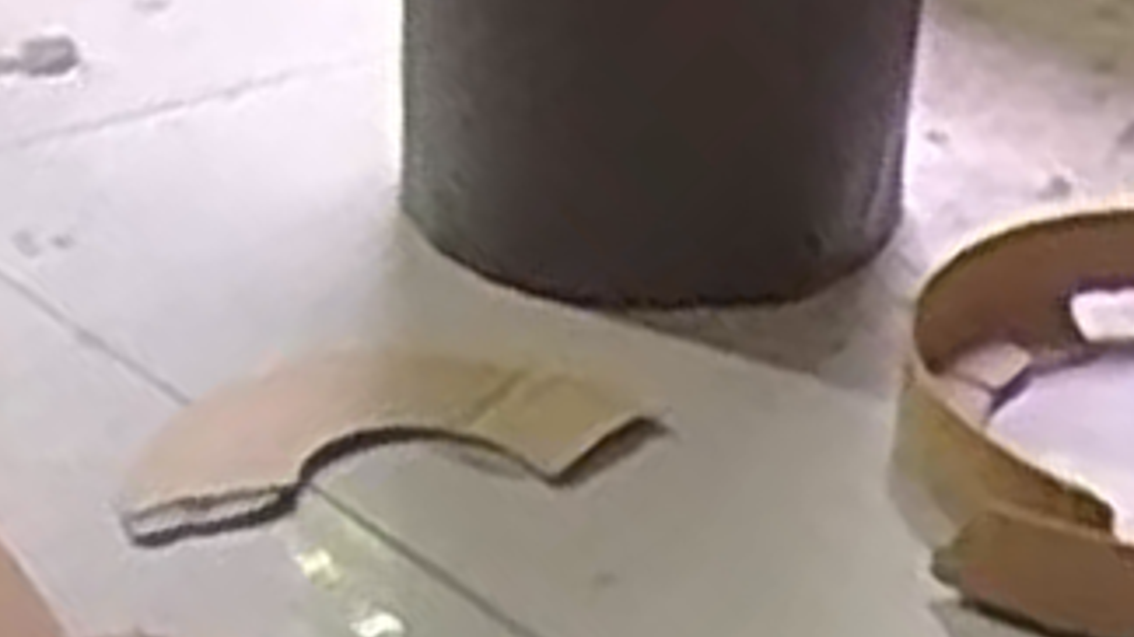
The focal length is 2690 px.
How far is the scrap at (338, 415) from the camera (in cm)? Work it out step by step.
Opposite edges: (117, 502), (660, 422)
Physical span: about 23.3 cm
Span in pixels = sqrt((660 - 117)^2 + (502 - 422)^2) = 549 px
Distance = focal length * physical span / span in pixels = 2690 * 23.3 / 549 = 114.2 cm
